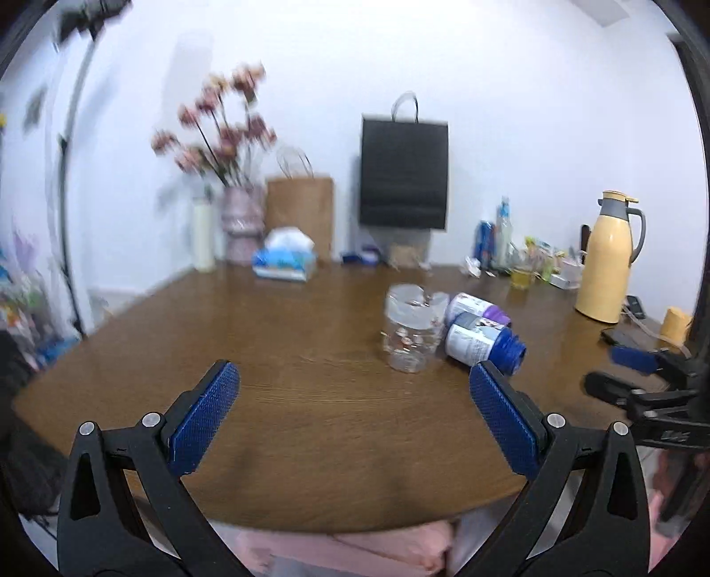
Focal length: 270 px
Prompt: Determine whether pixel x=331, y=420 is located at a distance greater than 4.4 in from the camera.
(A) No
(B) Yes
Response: B

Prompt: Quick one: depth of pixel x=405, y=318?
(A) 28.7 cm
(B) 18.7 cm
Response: A

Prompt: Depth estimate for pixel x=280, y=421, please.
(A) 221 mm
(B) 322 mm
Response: A

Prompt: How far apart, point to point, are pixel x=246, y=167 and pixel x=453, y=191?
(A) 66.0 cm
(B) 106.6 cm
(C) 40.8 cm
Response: A

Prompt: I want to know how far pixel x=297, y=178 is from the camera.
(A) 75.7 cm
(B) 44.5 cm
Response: A

